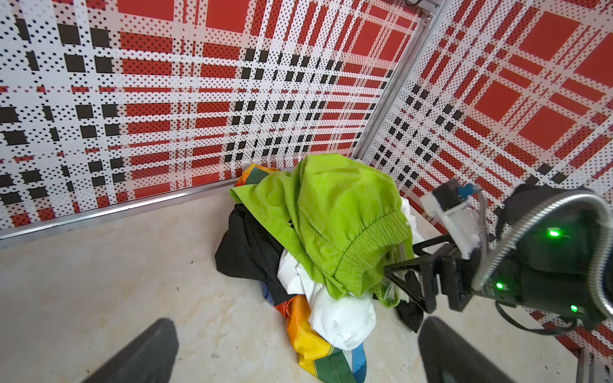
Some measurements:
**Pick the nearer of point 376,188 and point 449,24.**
point 376,188

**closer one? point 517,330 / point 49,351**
point 49,351

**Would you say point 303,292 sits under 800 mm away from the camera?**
yes

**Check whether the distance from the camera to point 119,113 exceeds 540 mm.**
no

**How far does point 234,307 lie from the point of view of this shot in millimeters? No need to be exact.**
410 mm

